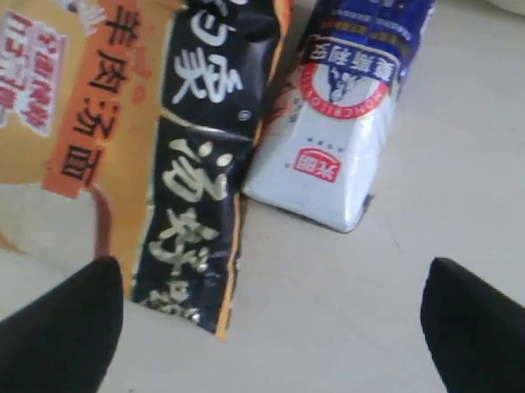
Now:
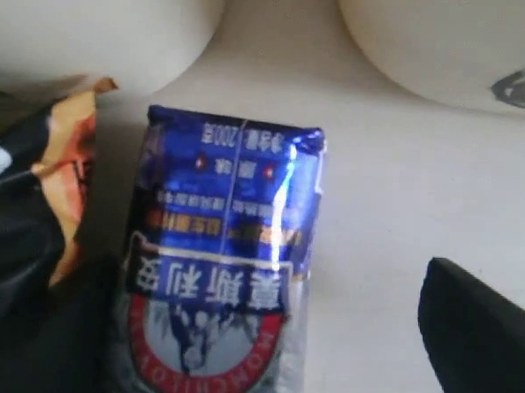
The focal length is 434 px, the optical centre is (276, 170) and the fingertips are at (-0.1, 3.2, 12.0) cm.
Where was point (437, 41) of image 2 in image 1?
out of view
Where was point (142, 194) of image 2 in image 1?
[319, 16]
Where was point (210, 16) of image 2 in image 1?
out of view
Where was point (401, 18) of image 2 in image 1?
out of view
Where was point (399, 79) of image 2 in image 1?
out of view
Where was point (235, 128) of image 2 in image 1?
out of view
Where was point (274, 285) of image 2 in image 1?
[389, 67]
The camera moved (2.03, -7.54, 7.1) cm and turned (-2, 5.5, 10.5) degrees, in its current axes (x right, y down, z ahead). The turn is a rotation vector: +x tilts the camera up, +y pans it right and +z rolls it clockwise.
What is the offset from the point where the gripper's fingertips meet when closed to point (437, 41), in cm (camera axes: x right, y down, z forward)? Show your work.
Same point in image 1: out of view, so can't triangulate
Depth ≈ 10.5 cm
Right of the camera = (x − centre x) × depth / focal length = (437 − 276) × 10.5 / 434 = 3.9 cm
Down from the camera = (y − centre y) × depth / focal length = (41 − 170) × 10.5 / 434 = -3.1 cm
From the fingertips = (right, down, depth) − fingertips = (3.9, -3.1, 10.5) − (-0.1, 3.2, 12.0) = (4.0, -6.3, -1.5) cm
Would the fingertips close on that exact spot? no
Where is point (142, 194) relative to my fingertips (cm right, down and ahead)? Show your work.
Same point in image 1: (319, 16)
Lens distortion: small
Without the rotation = (319, 16) rotated by (2, -5.5, -10.5) degrees = (247, -2)
Parallax in y = -2 − 194 = -196 px
Pixels from centre = -2 − 170 = -172 px
Depth = (focal length × move down − pixels from centre × move ahead) / parallax = (434 × (-7.54) − (-172) × 7.1) / (-196) = (-3272.36 − (-1221.2)) / (-196) = -2051.16 / (-196) = 10.5 cm
Right of the camera = (x − centre x) × depth / focal length = (142 − 276) × 10.5 / 434 = -3.2 cm
Down from the camera = (y − centre y) × depth / focal length = (194 − 170) × 10.5 / 434 = 0.6 cm
From the fingertips = (right, down, depth) − fingertips = (-3.2, 0.6, 10.5) − (-0.1, 3.2, 12.0) = (-3.1, -2.6, -1.5) cm
Would the fingertips close on that exact spot? no
